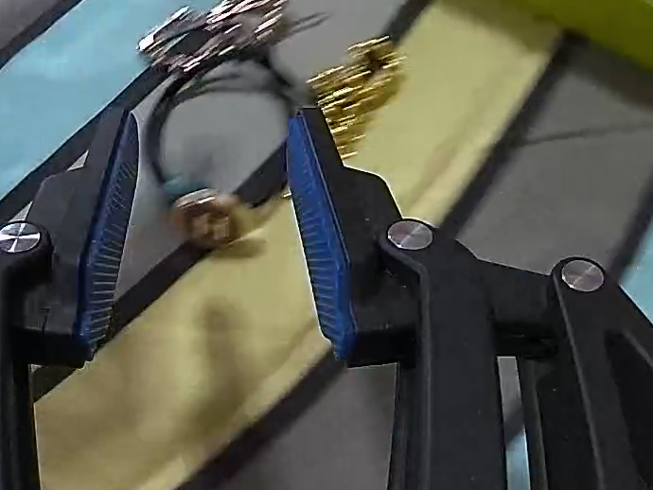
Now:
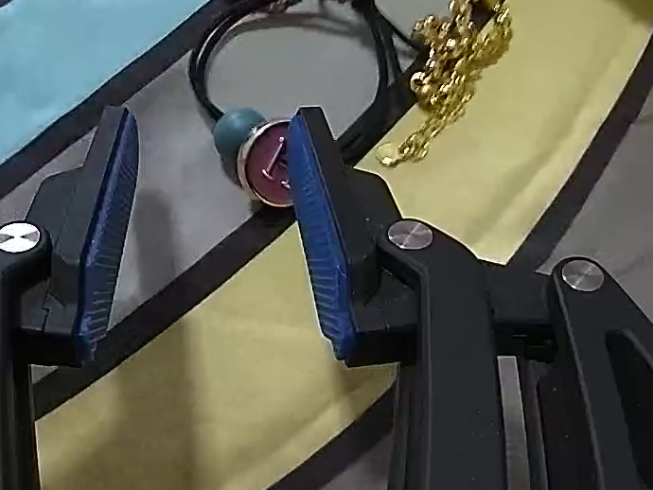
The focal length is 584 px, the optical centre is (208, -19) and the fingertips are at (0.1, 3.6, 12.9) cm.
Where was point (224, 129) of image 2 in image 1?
[167, 184]
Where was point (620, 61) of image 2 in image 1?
[511, 92]
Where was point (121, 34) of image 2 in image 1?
[75, 104]
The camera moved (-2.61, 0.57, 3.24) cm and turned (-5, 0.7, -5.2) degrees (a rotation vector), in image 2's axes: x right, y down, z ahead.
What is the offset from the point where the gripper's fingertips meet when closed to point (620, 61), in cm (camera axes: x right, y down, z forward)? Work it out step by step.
In image 1: (511, 92)
Lens distortion: too large to triangulate
Estimated depth ~ 13.2 cm
Right of the camera ~ 11.5 cm
Down from the camera ~ 2.2 cm
From the fingertips = (right, down, depth) - fingertips = (11.5, 2.2, 13.2) - (0.1, 3.6, 12.9) = (11.4, -1.4, 0.3) cm
Between the fingers? no
